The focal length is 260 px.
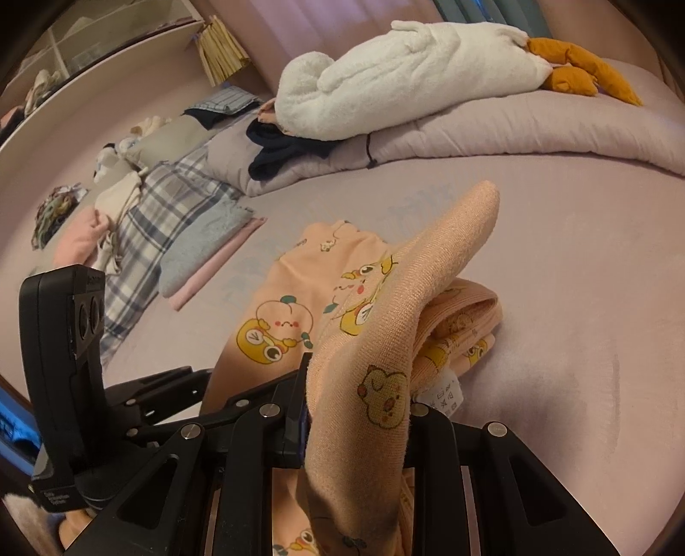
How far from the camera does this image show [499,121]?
24.9 cm

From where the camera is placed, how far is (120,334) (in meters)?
0.492

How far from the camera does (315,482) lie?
62mm

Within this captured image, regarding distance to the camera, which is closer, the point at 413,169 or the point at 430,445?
the point at 430,445

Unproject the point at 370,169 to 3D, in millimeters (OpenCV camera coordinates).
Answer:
(47, -218, 424)

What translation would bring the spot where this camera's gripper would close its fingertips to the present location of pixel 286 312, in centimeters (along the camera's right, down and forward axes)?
(-3.6, -2.5, 2.7)

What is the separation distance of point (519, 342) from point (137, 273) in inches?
29.35

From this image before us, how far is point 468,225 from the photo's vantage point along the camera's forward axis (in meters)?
0.074

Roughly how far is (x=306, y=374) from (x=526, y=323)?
0.141 m

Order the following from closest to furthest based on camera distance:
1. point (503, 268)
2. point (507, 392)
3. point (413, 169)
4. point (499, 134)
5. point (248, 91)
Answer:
point (507, 392)
point (503, 268)
point (499, 134)
point (413, 169)
point (248, 91)

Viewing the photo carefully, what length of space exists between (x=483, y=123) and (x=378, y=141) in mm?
184

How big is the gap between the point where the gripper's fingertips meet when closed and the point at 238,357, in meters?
0.062

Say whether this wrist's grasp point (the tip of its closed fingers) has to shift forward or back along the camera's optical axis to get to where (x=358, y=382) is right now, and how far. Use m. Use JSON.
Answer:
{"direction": "back", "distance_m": 0.063}

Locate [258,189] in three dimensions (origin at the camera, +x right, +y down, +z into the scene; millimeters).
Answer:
(-219, -271, 616)

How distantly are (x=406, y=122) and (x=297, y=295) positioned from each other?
0.354 metres

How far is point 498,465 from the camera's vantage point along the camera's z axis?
52mm

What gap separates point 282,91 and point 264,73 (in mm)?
1055

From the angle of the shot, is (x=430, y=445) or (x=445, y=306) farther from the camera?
(x=445, y=306)

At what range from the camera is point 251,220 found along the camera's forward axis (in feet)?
1.515

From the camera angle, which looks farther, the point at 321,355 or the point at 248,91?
the point at 248,91

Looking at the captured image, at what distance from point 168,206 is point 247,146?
278 millimetres

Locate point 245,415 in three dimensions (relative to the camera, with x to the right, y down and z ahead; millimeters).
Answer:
(-31, 39, 74)

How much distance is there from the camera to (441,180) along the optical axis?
0.991 feet

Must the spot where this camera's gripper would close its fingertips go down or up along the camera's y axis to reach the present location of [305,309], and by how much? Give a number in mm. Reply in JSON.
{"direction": "up", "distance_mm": 27}

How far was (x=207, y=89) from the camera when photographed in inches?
36.61

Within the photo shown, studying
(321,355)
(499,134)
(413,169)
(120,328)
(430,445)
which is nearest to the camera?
(430,445)

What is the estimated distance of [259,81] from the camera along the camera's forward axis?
3.355ft
